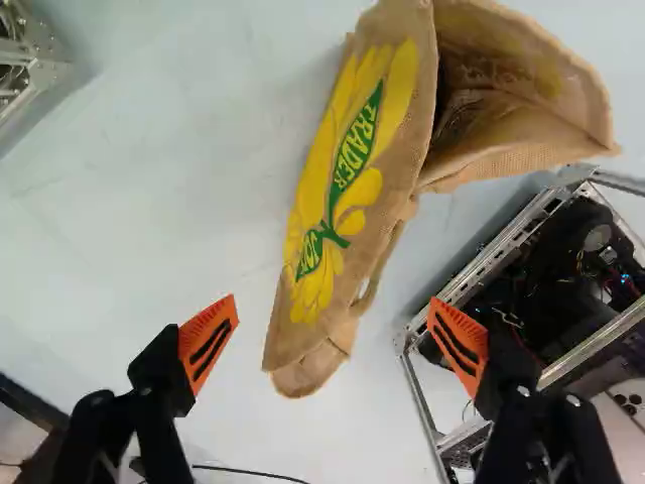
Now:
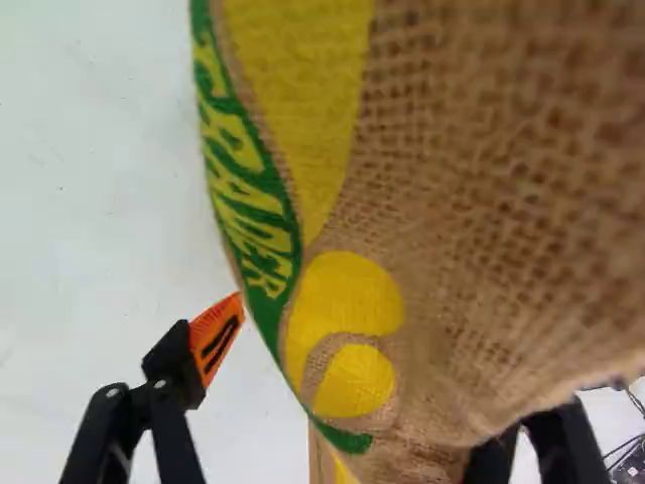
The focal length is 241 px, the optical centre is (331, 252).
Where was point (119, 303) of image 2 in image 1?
[172, 177]
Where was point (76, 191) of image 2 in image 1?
[192, 93]
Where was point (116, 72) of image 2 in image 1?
[258, 43]
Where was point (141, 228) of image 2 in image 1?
[218, 136]
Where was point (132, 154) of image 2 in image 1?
[240, 91]
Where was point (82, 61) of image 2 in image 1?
[242, 26]
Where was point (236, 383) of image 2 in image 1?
[214, 277]
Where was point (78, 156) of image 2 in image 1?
[207, 75]
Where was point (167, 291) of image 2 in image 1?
[209, 185]
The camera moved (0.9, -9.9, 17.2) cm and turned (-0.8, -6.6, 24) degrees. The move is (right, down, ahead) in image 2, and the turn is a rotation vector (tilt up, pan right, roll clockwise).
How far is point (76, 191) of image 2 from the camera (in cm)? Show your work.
Same point in image 1: (192, 93)
Lens distortion: too large to triangulate
Depth: about 27.2 cm
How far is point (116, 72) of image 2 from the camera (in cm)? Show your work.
Same point in image 1: (258, 43)
Lens distortion: too large to triangulate
Depth: about 23.1 cm
